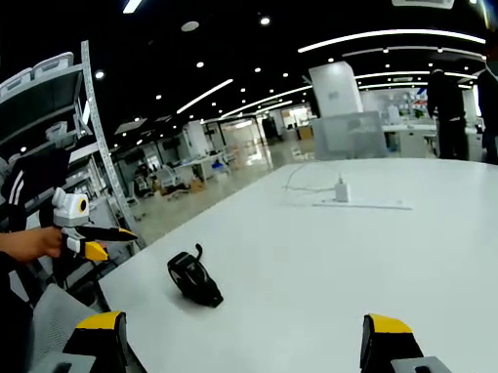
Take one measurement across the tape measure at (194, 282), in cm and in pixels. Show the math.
True size ≈ 10.0 cm
Opposite edges: (181, 251), (204, 305)
Size in pixels = sqrt((204 - 181)^2 + (305 - 251)^2) = 59 px
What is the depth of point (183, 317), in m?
0.31
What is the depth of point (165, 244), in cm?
62.0
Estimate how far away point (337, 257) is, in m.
0.35
